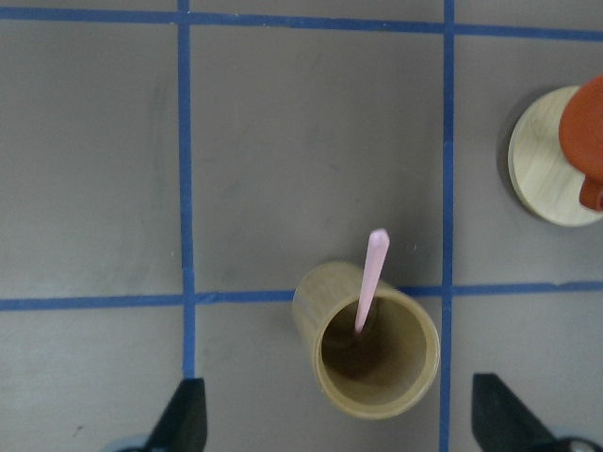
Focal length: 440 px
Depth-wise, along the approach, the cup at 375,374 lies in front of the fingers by 6.3 inches.
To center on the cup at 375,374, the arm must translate right.
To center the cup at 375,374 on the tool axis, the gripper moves 1.6 inches to the right and 2.8 inches down.
